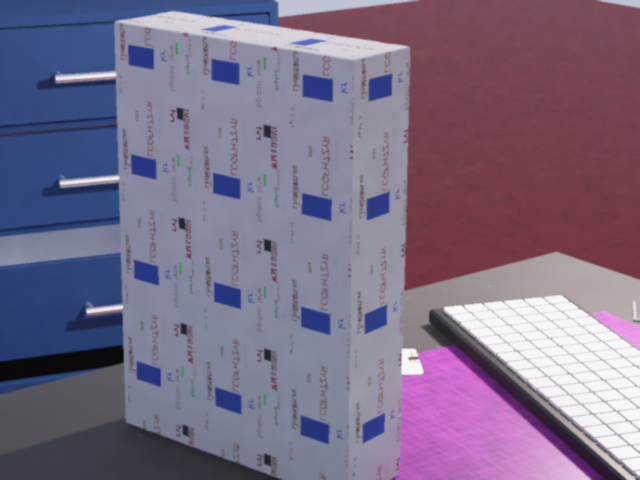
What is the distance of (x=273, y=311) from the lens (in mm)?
1088

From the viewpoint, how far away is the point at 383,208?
3.449 ft

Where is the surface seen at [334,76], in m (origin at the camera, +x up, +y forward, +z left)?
(0.101, 1.009, -0.009)

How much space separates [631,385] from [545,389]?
6.7 cm

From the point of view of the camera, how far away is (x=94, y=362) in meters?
2.46

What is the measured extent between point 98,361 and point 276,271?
1.42m

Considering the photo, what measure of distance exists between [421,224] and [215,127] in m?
2.75

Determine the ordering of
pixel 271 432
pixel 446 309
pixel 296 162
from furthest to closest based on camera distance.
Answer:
1. pixel 446 309
2. pixel 271 432
3. pixel 296 162

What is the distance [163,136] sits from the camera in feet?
3.66

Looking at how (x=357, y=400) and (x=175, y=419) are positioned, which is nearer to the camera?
(x=357, y=400)

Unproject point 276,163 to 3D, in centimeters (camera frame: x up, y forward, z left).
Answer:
(4.9, 105.6, 2.8)

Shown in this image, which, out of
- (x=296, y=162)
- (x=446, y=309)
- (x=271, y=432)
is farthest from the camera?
(x=446, y=309)

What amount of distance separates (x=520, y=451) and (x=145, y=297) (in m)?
0.29

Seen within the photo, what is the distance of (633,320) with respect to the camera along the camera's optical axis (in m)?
1.43

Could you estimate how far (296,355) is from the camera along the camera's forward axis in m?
1.08

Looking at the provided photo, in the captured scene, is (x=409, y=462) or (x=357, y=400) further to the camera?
(x=409, y=462)

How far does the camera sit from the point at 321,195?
1.04 meters

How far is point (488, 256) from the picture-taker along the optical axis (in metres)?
3.59

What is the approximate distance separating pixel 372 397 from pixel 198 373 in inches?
5.36

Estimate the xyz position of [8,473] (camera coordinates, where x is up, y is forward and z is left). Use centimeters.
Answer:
(-16.1, 112.8, 21.5)

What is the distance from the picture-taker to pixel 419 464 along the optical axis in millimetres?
1145

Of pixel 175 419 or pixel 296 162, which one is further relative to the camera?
pixel 175 419

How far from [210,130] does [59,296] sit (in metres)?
1.11
